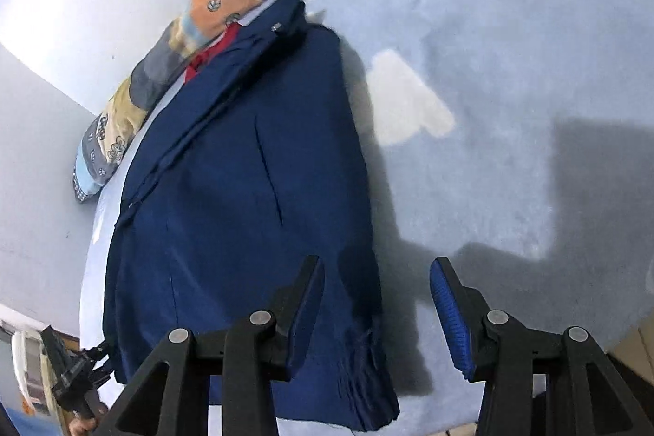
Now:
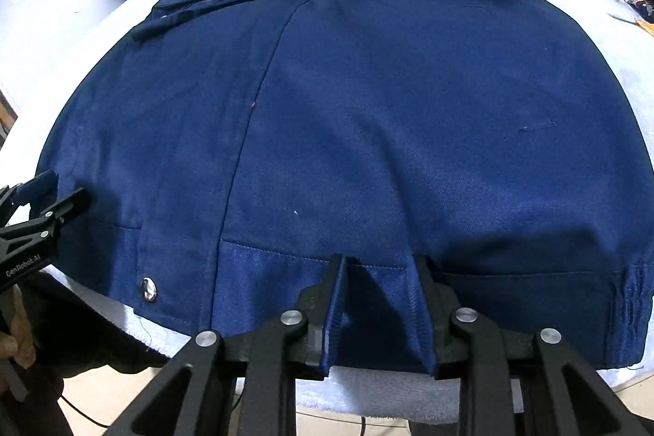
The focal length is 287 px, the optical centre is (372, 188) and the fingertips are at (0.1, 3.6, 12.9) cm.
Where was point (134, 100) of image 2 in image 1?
[139, 281]
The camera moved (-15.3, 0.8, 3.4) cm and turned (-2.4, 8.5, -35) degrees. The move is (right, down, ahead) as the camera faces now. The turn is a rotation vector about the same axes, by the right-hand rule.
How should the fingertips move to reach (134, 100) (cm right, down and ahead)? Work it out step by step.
Same point in image 1: (139, 281)
Lens distortion: too large to triangulate
Depth by eye ≈ 17.0 cm
Right of the camera ≈ -20.0 cm
Down from the camera ≈ -7.5 cm
Offset = (right, down, depth) - fingertips = (-20.0, -7.5, 17.0) - (0.1, 3.6, 12.9) = (-20.1, -11.1, 4.1) cm
Between the fingers? no
